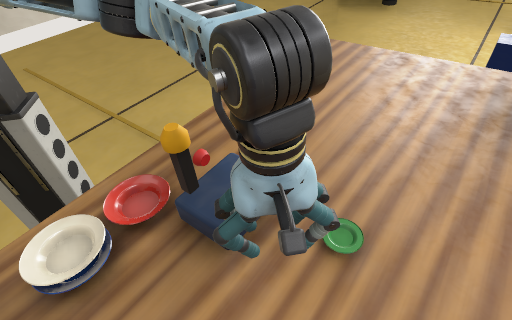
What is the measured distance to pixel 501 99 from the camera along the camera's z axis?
678 millimetres

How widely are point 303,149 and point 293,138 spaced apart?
0.03 meters

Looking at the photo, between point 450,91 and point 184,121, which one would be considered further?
point 184,121

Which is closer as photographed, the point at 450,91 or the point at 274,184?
the point at 274,184

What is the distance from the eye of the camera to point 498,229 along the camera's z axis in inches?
17.14

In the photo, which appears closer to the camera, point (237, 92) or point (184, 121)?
point (237, 92)

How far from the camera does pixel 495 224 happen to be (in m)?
0.44

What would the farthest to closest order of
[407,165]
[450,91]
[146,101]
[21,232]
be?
1. [146,101]
2. [21,232]
3. [450,91]
4. [407,165]

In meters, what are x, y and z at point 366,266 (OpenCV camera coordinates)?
(0.151, 0.146, 0.408)

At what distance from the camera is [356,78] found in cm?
79.5

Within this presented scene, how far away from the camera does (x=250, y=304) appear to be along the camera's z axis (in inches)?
14.99

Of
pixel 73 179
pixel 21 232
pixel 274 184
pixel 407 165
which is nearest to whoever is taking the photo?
pixel 274 184

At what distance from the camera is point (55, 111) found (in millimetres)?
2495

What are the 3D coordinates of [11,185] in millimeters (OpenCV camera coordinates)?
(-689, 72, 840)

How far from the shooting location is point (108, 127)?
2.26 meters

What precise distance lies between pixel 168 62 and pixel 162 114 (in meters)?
0.99

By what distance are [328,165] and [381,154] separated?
10.7 centimetres

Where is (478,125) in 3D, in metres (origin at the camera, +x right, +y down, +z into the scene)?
(0.459, -0.071, 0.615)

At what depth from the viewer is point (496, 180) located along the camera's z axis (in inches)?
19.83

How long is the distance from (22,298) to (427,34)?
3.80m

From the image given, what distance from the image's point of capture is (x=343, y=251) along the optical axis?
415 millimetres

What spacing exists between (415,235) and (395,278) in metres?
0.08

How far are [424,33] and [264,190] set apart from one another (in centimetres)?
369.6
